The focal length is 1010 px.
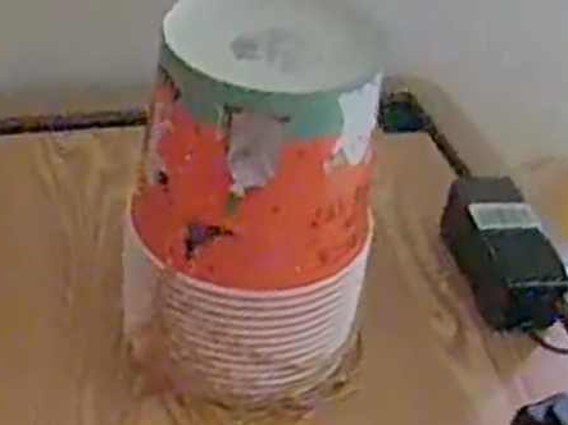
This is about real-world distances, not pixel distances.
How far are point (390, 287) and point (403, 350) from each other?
6.5 cm

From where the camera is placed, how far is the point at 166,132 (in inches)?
23.41

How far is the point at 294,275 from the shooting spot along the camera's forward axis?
618 mm

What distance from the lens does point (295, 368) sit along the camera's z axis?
0.657 m

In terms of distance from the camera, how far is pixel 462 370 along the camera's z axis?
0.721 meters

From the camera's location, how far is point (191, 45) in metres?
0.580

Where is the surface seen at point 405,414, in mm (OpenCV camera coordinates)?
(80, 135, 674)

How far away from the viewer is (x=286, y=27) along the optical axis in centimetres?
61.4

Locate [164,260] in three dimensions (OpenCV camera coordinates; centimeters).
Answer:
(-7.4, 3.0, 62.0)

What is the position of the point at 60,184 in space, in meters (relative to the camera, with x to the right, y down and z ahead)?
(-0.187, -0.023, 0.838)

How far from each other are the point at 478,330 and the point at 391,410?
11.3 cm

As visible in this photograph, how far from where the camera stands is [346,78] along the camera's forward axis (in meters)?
0.571

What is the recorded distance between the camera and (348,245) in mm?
641

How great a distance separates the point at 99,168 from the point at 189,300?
271mm

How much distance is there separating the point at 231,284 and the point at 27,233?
23.7 centimetres

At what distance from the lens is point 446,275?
2.635ft
